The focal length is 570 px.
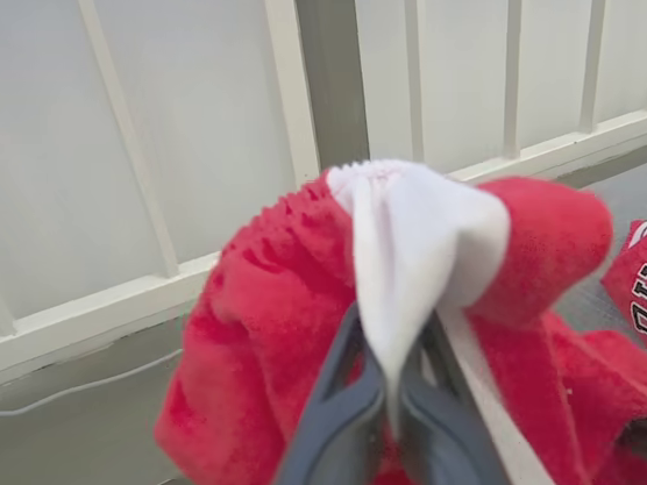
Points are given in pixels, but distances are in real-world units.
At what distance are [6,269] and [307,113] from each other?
0.527 m

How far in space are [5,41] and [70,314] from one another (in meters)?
0.386

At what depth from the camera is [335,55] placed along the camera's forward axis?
956 millimetres

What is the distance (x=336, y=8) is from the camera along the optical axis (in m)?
0.927

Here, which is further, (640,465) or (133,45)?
(133,45)

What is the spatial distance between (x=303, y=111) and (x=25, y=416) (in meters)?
0.594

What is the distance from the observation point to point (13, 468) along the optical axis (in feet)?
2.436

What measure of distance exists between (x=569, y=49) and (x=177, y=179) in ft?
2.941

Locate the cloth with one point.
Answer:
(277, 348)

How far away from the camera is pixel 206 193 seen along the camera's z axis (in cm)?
100.3

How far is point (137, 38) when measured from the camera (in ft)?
2.848

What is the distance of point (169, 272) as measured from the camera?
0.748m

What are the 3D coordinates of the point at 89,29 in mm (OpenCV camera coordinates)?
(-238, -217, 610)

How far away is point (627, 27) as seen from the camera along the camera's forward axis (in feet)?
3.636

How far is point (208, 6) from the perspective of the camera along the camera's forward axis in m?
0.898

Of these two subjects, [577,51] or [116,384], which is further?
[577,51]

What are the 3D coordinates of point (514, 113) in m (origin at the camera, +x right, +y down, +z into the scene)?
(0.315, -0.214, 0.925)

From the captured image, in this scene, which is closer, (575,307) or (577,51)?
(575,307)
